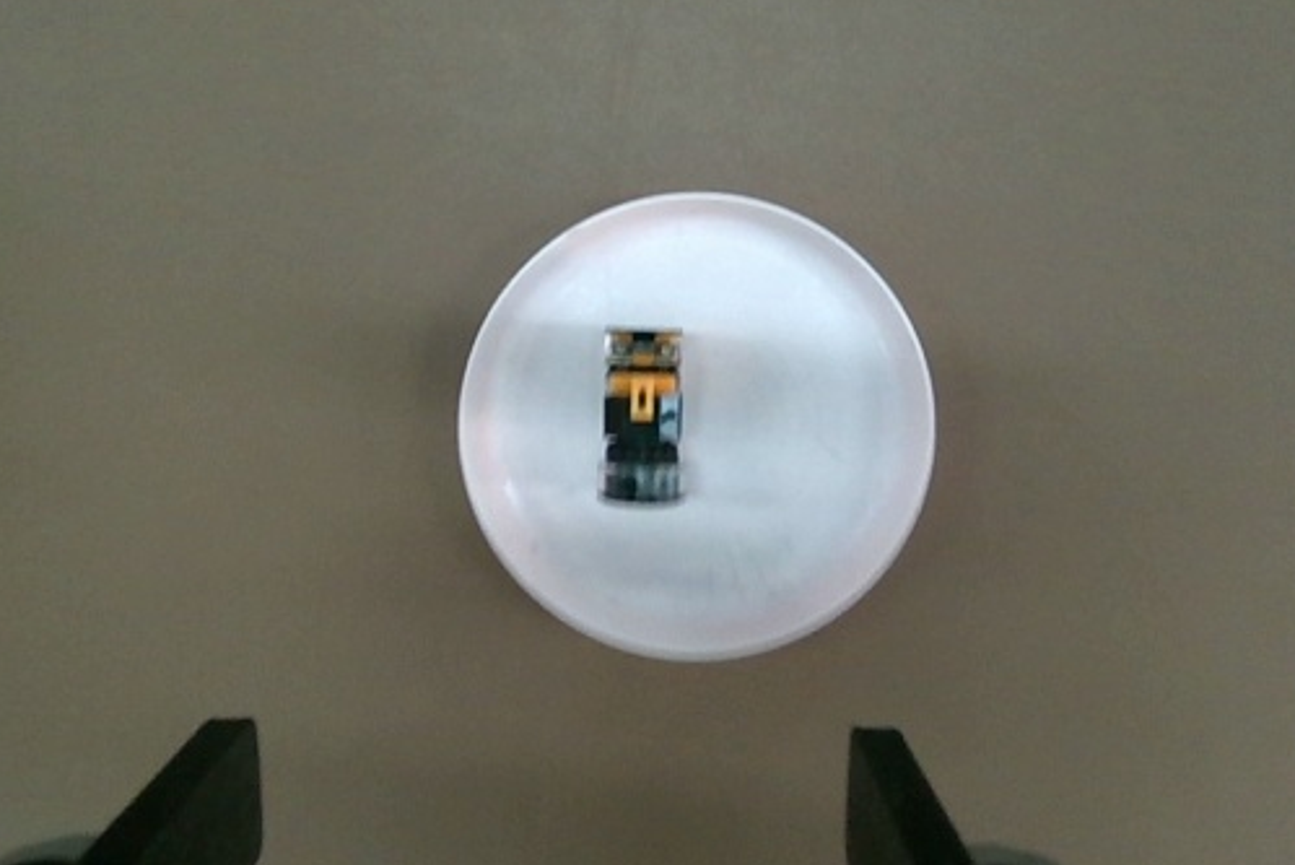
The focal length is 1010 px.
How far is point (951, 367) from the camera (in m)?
0.401
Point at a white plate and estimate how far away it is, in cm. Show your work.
Location: (805, 370)
Edges: (460, 426), (932, 426)
Apparent size = 932 - 460 = 472 px
Actual size: about 18.5 cm
Distance from the camera = focal length * actual size / apparent size = 1010 * 18.5 / 472 = 39.6 cm
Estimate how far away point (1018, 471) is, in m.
0.406
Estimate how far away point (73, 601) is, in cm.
43.7
